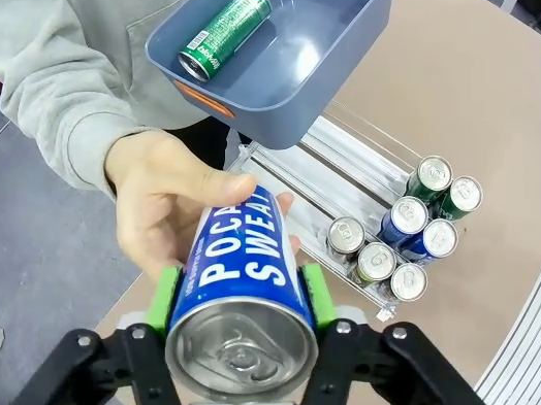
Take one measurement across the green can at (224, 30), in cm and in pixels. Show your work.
Physical size ≈ 4.6 cm
Opposite edges: (213, 20), (240, 46)
Size in the image = √((240 − 213)² + (46 − 20)²) = 37 px
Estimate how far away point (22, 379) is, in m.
1.42
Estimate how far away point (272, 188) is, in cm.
64.6
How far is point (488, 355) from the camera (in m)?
0.48
